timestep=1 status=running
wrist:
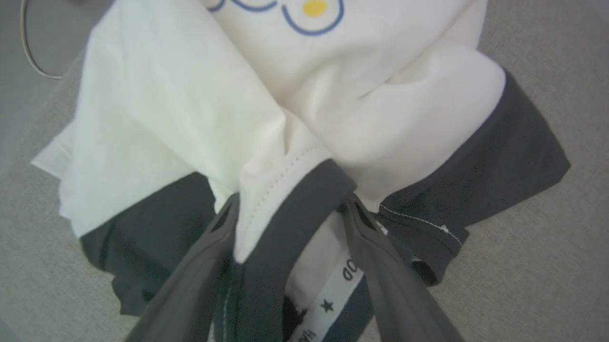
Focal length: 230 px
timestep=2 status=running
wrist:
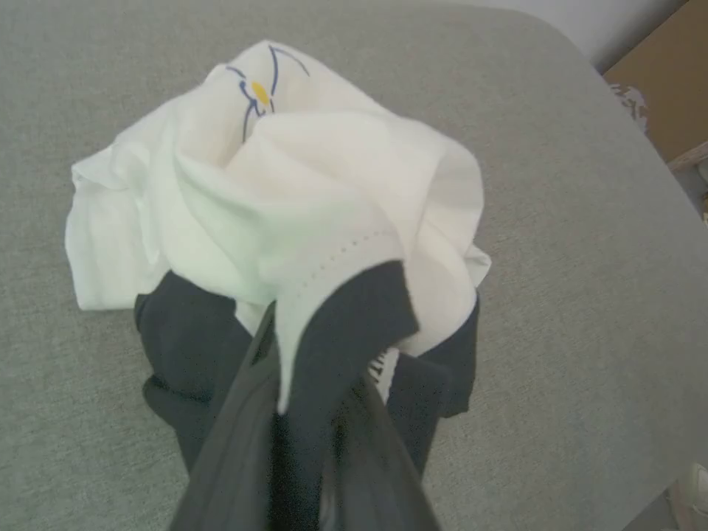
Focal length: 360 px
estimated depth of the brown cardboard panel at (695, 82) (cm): 72.4
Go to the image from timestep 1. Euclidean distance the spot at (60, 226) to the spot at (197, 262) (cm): 14.7
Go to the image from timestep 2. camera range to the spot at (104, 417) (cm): 14.1
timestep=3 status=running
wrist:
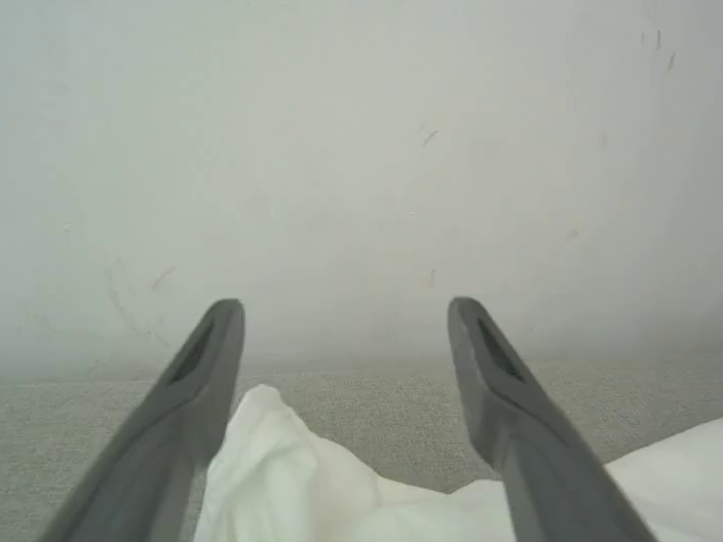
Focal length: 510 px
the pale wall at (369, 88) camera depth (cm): 31.9
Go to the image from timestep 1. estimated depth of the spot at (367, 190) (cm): 12.3
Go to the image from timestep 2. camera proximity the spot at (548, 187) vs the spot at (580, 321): spot at (580, 321)
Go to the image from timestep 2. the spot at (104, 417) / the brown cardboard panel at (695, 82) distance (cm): 105.2
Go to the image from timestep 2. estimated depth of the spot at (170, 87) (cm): 22.2
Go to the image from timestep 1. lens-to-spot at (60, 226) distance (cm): 14.4
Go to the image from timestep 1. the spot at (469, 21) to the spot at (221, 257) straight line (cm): 15.7
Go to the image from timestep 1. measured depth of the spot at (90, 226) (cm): 10.6
